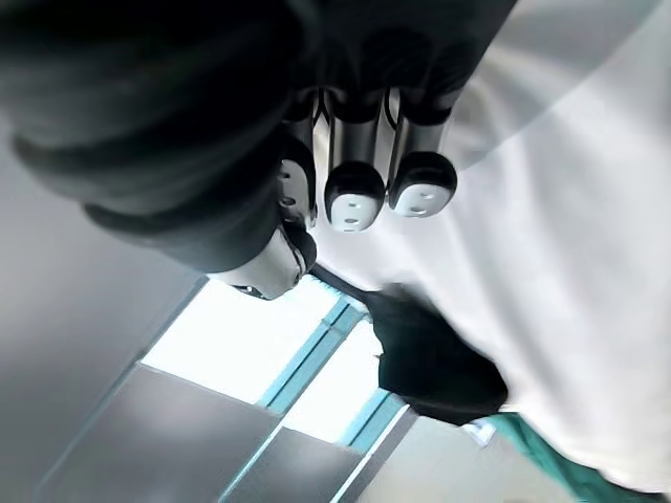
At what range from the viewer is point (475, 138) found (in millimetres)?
161

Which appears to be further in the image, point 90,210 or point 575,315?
point 575,315

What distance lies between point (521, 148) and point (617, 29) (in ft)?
0.174

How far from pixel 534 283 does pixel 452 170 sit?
133 millimetres

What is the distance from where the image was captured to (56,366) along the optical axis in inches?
54.08

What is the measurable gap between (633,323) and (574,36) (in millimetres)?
152

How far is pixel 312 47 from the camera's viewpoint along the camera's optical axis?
0.061m

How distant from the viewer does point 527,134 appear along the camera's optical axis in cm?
14.8

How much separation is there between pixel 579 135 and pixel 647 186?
35 millimetres

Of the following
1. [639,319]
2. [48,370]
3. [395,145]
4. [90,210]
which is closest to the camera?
[90,210]

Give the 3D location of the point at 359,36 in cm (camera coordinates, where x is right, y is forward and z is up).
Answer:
(0.6, 5.9, 4.3)

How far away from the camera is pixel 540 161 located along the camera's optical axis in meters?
0.152

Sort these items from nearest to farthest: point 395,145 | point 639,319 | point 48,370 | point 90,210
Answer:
point 90,210, point 395,145, point 639,319, point 48,370

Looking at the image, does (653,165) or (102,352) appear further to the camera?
(102,352)

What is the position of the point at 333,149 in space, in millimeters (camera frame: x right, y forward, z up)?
(2, 102, 37)

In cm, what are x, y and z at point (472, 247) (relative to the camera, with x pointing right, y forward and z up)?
(9.0, 19.6, 1.0)

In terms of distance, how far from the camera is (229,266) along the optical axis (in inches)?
3.34

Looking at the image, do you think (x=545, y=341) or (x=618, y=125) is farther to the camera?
(x=545, y=341)

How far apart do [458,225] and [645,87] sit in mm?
97

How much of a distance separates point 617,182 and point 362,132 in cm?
12.5

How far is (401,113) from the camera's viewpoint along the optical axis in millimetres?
91

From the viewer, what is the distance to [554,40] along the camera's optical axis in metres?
0.119

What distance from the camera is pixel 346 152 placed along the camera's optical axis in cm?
10.0
